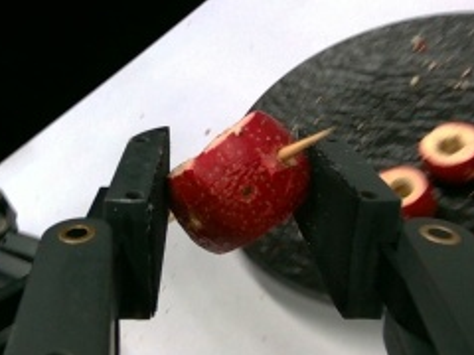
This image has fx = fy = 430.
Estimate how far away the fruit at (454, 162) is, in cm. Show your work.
Real span ≈ 3.0 cm
Edge pixels: (454, 123), (454, 184)
Span in pixels = 184 - 123 = 61 px
Distance = focal length * real span / span in pixels = 430 * 3.0 / 61 = 21.1 cm
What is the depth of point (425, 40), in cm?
28.0
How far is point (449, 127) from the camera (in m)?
0.210
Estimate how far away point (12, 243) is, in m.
0.211
